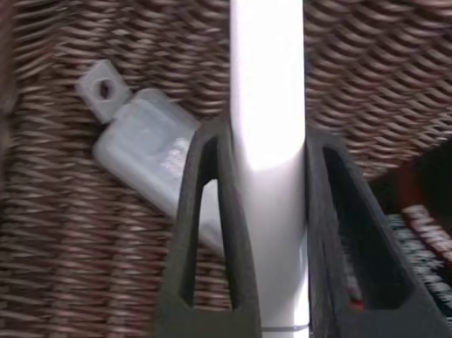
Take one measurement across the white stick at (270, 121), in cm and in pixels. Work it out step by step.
True span ≈ 2.1 cm
Edge pixels: (233, 122), (304, 121)
Span in pixels = √((304 - 233)² + (122 - 121)²) = 71 px
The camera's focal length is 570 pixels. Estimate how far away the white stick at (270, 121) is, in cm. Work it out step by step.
Depth = focal length · true span / span in pixels = 570 · 2.1 / 71 = 16.9 cm
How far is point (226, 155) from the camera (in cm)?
16.0
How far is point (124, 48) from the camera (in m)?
0.230
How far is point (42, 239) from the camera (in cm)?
20.6
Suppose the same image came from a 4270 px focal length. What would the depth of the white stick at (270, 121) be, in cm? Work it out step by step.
Depth = focal length · true span / span in pixels = 4270 · 2.1 / 71 = 126.3 cm
